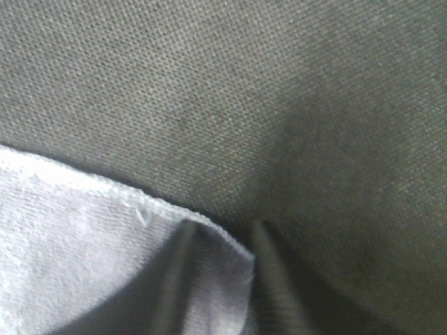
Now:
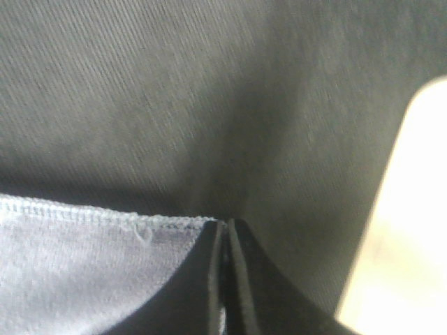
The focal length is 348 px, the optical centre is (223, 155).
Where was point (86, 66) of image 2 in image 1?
[234, 103]
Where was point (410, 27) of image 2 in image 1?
out of view
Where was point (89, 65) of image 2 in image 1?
[237, 102]
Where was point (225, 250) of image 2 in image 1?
on the gripper
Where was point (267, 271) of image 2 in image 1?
on the gripper
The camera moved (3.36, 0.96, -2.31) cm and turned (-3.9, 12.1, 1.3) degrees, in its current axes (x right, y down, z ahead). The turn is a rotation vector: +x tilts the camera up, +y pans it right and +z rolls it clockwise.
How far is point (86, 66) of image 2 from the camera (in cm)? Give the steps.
Match in image 1: (234, 103)
Lens distortion: small
With the camera's turn undone = (234, 103) rotated by (3.9, -12.1, -1.3) degrees = (158, 78)
Parallax in x = 158 - 86 = 72 px
Pixels from centre = 158 - 223 = -65 px
Depth = (focal length * move right - pixels from centre * move ahead) / parallax = (348 * 3.36 - (-65) * (-2.31)) / 72 = (1169.28 - 150.15) / 72 = 1019.13 / 72 = 14.2 cm
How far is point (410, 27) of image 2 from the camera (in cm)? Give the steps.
Match in image 1: out of view, so can't triangulate
Estimated depth: about 19.4 cm
